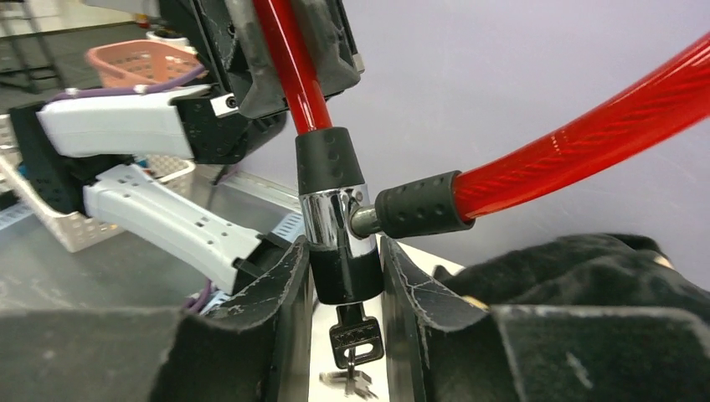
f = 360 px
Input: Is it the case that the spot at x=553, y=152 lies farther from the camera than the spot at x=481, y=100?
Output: no
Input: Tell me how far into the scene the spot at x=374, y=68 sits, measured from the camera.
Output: It's 57.3 centimeters away.
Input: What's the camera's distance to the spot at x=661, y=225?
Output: 54.3 centimeters, roughly.
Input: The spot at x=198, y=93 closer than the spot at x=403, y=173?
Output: yes
